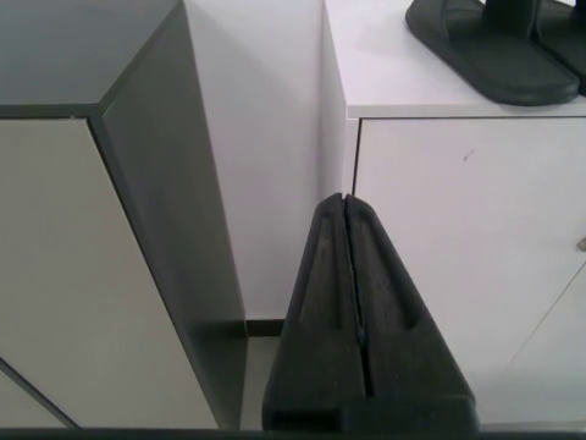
### the depth at pixel (184, 240) (cm)?
About 51.5 centimeters.

### Looking at this photo, would you say pixel (51, 207) is nearer to the camera than pixel (244, 84)?
Yep.

### Seen from the camera, which is farther off, pixel (21, 193) or pixel (560, 267)?
Pixel (560, 267).

### How far is pixel (51, 207) from pixel (4, 227) (cm)?
About 5.9 centimeters.

### What's the camera's distance to pixel (4, 227) (cm)?
About 38.2 centimeters.

### For this image, determine the depth of pixel (392, 223). Report lengths in cm.
About 39.5 centimeters.

